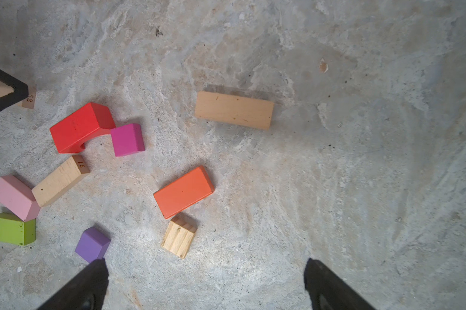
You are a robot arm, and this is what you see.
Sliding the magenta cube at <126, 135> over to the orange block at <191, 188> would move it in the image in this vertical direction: down.
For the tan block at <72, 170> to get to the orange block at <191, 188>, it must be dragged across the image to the right.
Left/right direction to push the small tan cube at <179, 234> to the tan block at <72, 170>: left.
